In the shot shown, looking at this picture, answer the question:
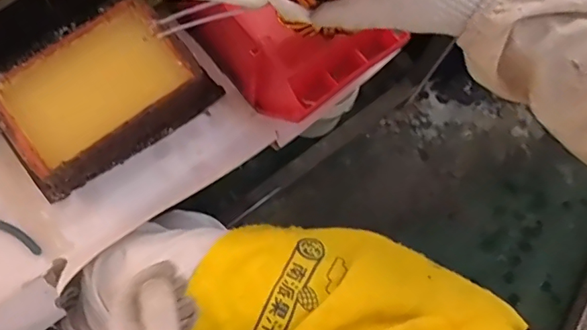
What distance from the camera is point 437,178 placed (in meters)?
1.506

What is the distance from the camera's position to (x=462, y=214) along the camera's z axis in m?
1.477

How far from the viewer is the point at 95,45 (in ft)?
1.777

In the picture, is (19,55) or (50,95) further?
(19,55)

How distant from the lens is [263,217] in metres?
1.355

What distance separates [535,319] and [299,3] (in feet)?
4.163

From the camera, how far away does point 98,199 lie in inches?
21.17

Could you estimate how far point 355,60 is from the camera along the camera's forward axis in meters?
0.539

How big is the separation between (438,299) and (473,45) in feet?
0.756

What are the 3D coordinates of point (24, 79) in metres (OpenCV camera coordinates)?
(-0.292, -0.093, 0.516)

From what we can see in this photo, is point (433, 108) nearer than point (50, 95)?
No

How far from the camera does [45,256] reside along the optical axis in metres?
0.508

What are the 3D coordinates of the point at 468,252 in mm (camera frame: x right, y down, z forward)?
(481, 244, 1436)

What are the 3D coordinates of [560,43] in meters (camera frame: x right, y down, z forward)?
(0.186, -0.085, 0.373)

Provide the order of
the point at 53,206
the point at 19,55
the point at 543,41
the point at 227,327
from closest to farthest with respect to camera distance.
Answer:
1. the point at 543,41
2. the point at 227,327
3. the point at 53,206
4. the point at 19,55

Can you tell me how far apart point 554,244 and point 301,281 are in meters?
1.221

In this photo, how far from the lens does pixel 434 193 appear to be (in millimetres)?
1489

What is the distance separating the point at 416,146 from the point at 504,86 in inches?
44.29

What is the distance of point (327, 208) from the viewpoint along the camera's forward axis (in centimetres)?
139.9

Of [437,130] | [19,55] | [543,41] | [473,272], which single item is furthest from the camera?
[437,130]

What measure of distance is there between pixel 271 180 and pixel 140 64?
74.5cm

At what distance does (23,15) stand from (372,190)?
42.15 inches

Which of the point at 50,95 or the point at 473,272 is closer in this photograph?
the point at 50,95
